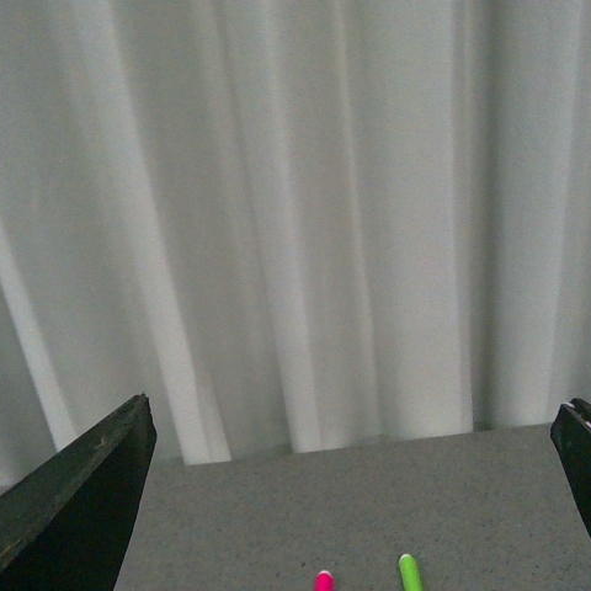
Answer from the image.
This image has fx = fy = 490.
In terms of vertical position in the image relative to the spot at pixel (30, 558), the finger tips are further up.
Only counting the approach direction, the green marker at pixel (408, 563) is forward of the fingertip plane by 19 centimetres.
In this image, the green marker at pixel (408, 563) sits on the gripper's right.
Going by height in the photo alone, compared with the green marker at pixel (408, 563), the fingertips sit higher.
